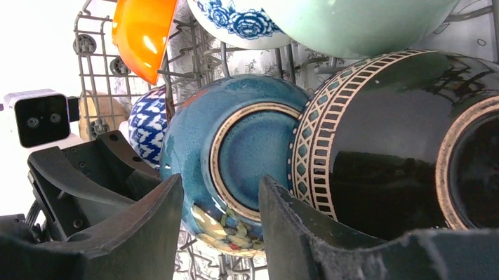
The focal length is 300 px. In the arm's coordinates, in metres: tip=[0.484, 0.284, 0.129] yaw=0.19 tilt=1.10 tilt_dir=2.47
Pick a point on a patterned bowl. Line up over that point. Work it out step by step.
Patterned bowl: pixel (226, 142)
Spot straight below the gripper: (238, 176)
Offset right in the picture ~ -0.008 m
Offset up in the picture ~ 0.017 m
Picture right, in the arm's axes = (cos(yaw), sin(yaw)) = (cos(0.19), sin(0.19)) = (0.982, 0.189)
Picture up, in the arm's axes = (-sin(yaw), cos(yaw)) = (-0.189, 0.982)
Move = offset right * picture right + offset up * picture up = -0.008 * (0.982, 0.189) + 0.017 * (-0.189, 0.982) = (-0.011, 0.015) m
New position = tip + move = (0.484, 0.284) + (-0.011, 0.015) = (0.473, 0.299) m
Distance to move = sqrt((-0.011)**2 + 0.015**2) = 0.019 m
Lined up already (within 0.02 m)? 0.019 < 0.02, so yes
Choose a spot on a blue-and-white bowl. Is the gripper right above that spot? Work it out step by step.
Blue-and-white bowl: pixel (147, 118)
Spot straight below the gripper: (238, 176)
Offset right in the picture ~ -0.158 m
Offset up in the picture ~ 0.023 m
Picture right, in the arm's axes = (cos(yaw), sin(yaw)) = (cos(0.19), sin(0.19)) = (0.982, 0.189)
Picture up, in the arm's axes = (-sin(yaw), cos(yaw)) = (-0.189, 0.982)
Move = offset right * picture right + offset up * picture up = -0.158 * (0.982, 0.189) + 0.023 * (-0.189, 0.982) = (-0.160, -0.007) m
New position = tip + move = (0.484, 0.284) + (-0.160, -0.007) = (0.324, 0.277) m
Distance to move = sqrt((-0.160)**2 + (-0.007)**2) = 0.160 m
Lined up (within 0.02 m)? 0.160 >= 0.02, so no
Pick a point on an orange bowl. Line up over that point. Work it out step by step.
Orange bowl: pixel (145, 8)
Spot straight below the gripper: (238, 176)
Offset right in the picture ~ -0.172 m
Offset up in the picture ~ 0.129 m
Picture right, in the arm's axes = (cos(yaw), sin(yaw)) = (cos(0.19), sin(0.19)) = (0.982, 0.189)
Picture up, in the arm's axes = (-sin(yaw), cos(yaw)) = (-0.189, 0.982)
Move = offset right * picture right + offset up * picture up = -0.172 * (0.982, 0.189) + 0.129 * (-0.189, 0.982) = (-0.193, 0.094) m
New position = tip + move = (0.484, 0.284) + (-0.193, 0.094) = (0.291, 0.378) m
Distance to move = sqrt((-0.193)**2 + 0.094**2) = 0.215 m
Lined up already (within 0.02 m)? 0.215 >= 0.02, so no
